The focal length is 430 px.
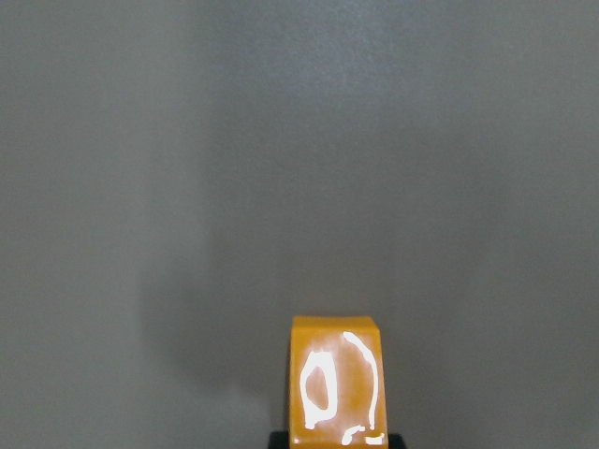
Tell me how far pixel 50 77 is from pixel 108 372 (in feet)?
0.402

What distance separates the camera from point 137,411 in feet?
0.576

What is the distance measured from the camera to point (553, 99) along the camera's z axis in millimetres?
172

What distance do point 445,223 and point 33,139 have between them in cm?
17.0

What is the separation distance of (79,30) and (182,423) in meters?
0.165

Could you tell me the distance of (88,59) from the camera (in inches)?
6.89

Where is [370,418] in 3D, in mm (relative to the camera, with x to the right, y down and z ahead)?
(22, 63, 140)

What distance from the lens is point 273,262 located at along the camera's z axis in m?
0.174

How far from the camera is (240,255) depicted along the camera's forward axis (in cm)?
17.4

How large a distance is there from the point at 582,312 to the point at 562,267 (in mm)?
20

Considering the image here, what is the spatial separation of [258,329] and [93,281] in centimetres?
7.0

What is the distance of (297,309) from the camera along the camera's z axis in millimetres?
174

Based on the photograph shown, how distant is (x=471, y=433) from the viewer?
0.568 ft

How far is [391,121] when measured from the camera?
17.3cm

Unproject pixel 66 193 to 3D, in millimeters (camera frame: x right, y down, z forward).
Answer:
(-95, -12, 176)

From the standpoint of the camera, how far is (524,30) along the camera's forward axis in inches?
6.76

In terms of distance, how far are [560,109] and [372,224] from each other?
8.8 cm

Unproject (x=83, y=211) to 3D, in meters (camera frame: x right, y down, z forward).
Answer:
(-0.088, -0.005, 0.175)
